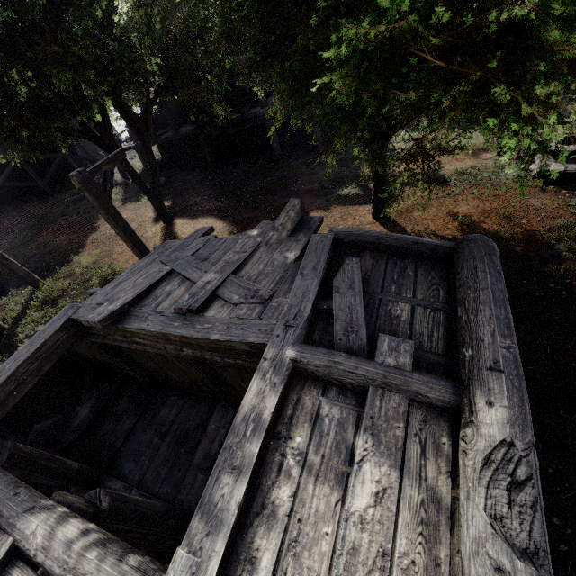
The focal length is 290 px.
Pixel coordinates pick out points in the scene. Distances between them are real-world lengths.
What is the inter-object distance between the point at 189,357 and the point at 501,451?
4.02 meters

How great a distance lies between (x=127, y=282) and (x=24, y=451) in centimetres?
327

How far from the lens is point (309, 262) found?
4324 mm

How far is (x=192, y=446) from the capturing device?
6164 millimetres

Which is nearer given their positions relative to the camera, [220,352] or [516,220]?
[220,352]

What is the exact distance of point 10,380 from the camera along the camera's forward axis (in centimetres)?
462

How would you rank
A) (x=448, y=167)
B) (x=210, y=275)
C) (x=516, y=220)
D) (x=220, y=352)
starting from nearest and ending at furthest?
(x=220, y=352) < (x=210, y=275) < (x=516, y=220) < (x=448, y=167)

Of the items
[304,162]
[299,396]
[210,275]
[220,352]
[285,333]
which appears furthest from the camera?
[304,162]

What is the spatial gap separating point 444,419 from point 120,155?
8.62 meters

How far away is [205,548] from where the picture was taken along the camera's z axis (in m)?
2.34

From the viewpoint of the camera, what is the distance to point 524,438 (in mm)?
2332

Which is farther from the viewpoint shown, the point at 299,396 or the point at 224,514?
the point at 299,396

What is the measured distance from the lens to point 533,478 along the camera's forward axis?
7.20 ft

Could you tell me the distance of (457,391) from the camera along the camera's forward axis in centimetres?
282

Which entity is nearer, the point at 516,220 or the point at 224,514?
the point at 224,514

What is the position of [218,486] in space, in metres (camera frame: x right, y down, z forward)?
(-0.63, 1.80, 2.62)

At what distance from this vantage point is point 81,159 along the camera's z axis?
852 inches

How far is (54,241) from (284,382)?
1864 centimetres

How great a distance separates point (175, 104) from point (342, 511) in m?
22.1

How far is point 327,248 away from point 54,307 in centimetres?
1236

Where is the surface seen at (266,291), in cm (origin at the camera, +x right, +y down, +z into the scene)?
(-31, 5, 424)

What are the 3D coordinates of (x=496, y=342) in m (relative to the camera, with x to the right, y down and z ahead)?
(2.05, 0.54, 2.83)

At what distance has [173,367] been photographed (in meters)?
5.96
